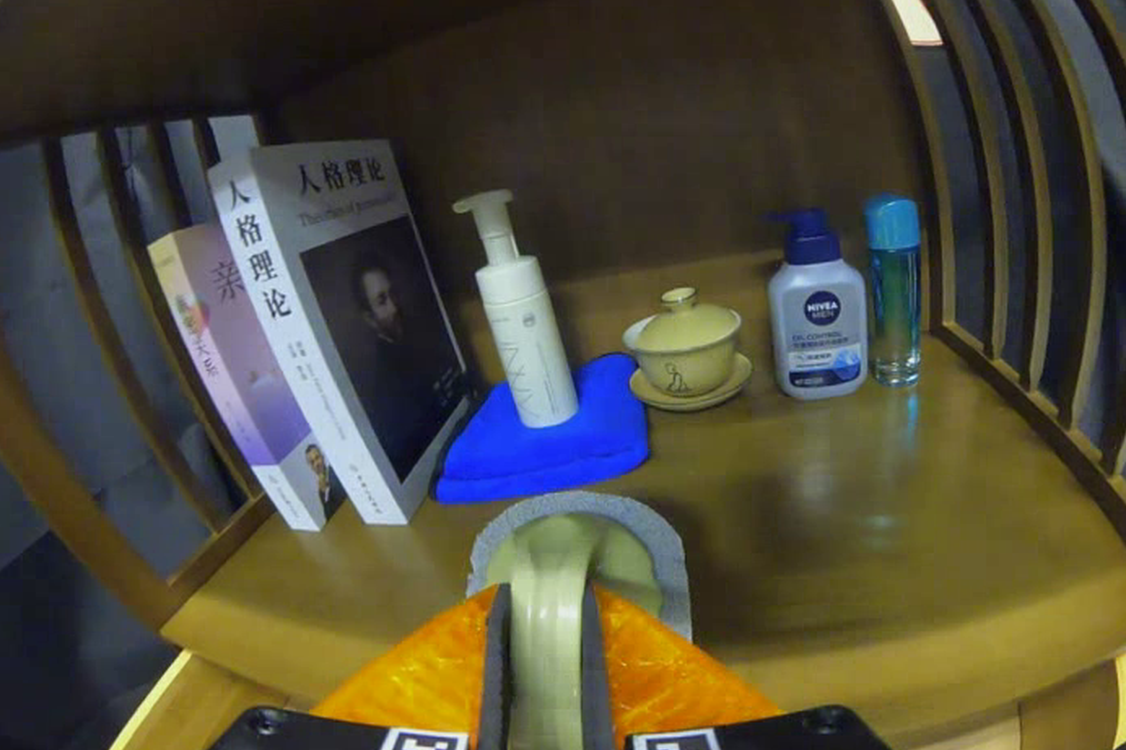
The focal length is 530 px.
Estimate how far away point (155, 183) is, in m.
0.28
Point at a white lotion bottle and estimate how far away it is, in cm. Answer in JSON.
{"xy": [511, 279], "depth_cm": 32.6}
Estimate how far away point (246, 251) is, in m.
0.24
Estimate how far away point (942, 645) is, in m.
0.14
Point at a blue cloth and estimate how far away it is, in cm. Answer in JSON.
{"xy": [511, 461], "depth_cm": 31.6}
